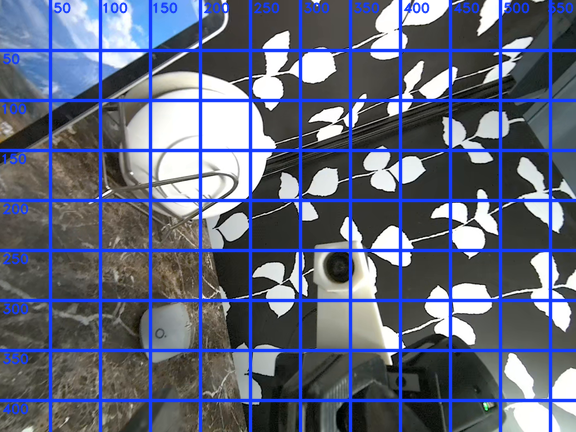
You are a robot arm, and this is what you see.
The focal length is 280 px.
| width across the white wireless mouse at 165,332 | 0.067 m. |
